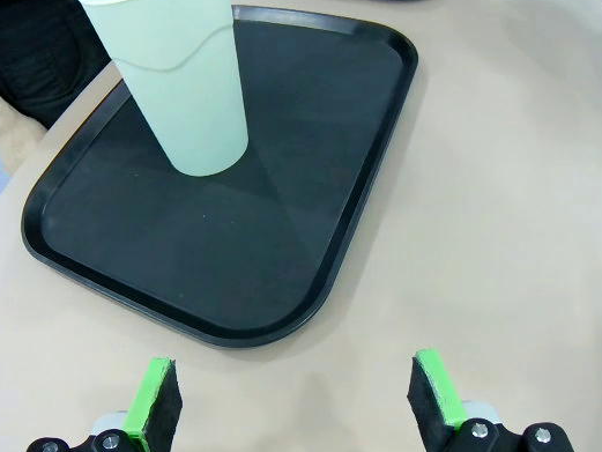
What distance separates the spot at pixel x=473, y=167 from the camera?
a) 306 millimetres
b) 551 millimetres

a

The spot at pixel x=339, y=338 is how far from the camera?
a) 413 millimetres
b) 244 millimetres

b

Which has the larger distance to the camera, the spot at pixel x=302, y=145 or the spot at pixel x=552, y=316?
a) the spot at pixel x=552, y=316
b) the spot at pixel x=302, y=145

b

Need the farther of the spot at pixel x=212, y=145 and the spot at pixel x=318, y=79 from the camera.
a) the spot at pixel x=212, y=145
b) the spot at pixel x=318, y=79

b

